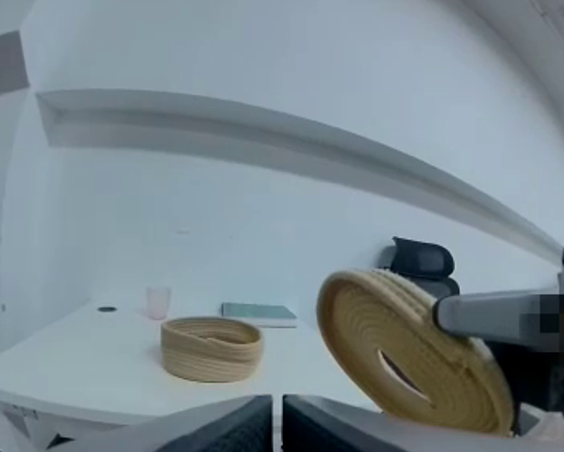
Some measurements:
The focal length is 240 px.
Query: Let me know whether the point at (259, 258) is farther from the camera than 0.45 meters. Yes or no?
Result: yes
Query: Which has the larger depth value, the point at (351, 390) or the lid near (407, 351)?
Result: the point at (351, 390)
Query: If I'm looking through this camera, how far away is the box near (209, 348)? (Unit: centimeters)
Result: approx. 37.8 centimeters
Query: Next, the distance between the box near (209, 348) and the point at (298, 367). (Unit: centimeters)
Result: approx. 22.1 centimeters
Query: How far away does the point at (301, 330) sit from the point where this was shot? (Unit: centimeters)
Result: approx. 74.8 centimeters
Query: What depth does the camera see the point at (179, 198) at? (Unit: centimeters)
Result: approx. 84.4 centimeters
